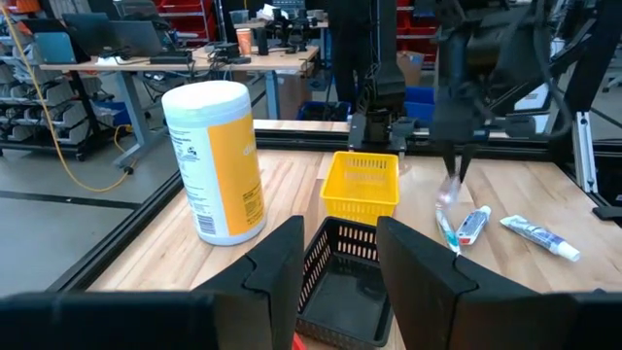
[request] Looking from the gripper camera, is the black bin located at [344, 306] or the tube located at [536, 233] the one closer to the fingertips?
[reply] black bin
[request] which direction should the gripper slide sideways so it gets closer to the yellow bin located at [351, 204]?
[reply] right
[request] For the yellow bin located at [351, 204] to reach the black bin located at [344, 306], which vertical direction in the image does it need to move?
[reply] down
